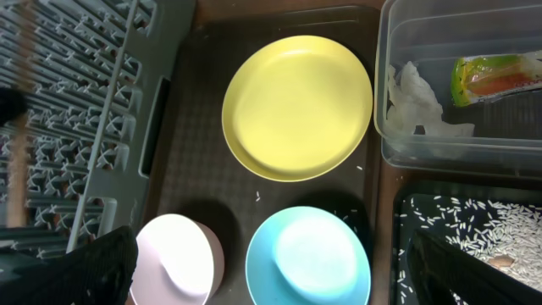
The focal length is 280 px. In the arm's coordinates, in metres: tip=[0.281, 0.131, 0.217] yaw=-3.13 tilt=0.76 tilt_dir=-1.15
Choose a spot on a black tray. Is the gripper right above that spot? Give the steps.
Black tray: pixel (422, 191)
Spot straight below the gripper: (342, 233)
Gap right in the picture ≈ 0.079 m
Gap up in the picture ≈ 0.042 m
Picture right, in the arm's axes = (cos(yaw), sin(yaw)) = (cos(-3.13), sin(-3.13)) = (-1.000, -0.012)
Picture up, in the arm's axes = (-sin(yaw), cos(yaw)) = (0.012, -1.000)
Move = gap right × picture right + gap up × picture up = 0.079 × (-1.000, -0.012) + 0.042 × (0.012, -1.000) = (-0.078, -0.043) m
New position = tip + move = (0.281, 0.131) + (-0.078, -0.043) = (0.203, 0.088) m
Length of the move = √((-0.078)² + (-0.043)²) = 0.089 m
Lined up (within 0.02 m)? 0.089 ≥ 0.02, so no
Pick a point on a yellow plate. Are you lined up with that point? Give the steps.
Yellow plate: pixel (298, 108)
Spot straight below the gripper: (342, 233)
Gap right in the picture ≈ -0.046 m
Gap up in the picture ≈ 0.150 m
Picture right, in the arm's axes = (cos(yaw), sin(yaw)) = (cos(-3.13), sin(-3.13)) = (-1.000, -0.012)
Picture up, in the arm's axes = (-sin(yaw), cos(yaw)) = (0.012, -1.000)
Move = gap right × picture right + gap up × picture up = -0.046 × (-1.000, -0.012) + 0.150 × (0.012, -1.000) = (0.048, -0.149) m
New position = tip + move = (0.281, 0.131) + (0.048, -0.149) = (0.329, -0.018) m
Length of the move = √(0.048² + (-0.149)²) = 0.157 m
Lined up (within 0.02 m)? 0.157 ≥ 0.02, so no
